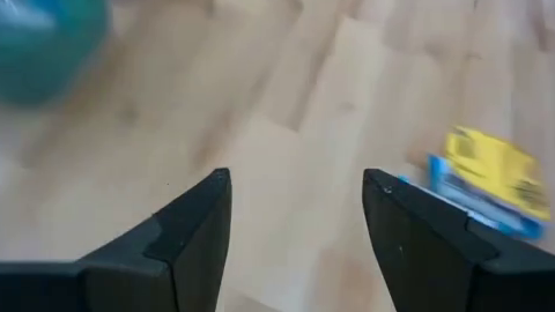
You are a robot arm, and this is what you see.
Is the yellow packet at pixel [493, 172] less than 50 cm from the gripper's fingertips? Answer in JSON.
=> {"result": true}
